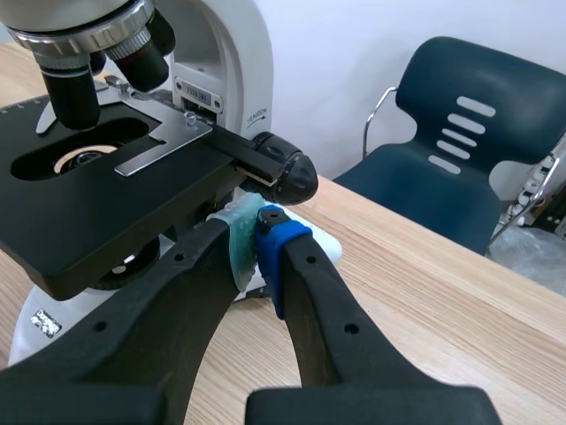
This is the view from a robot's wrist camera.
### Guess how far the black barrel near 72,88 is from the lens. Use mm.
~167 mm.

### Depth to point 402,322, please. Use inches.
~13.8 in.

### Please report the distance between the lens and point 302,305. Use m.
~0.083 m.

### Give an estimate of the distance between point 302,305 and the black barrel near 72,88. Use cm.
~16.1 cm.

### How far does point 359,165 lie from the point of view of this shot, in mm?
~1111 mm.

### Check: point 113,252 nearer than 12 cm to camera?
No.

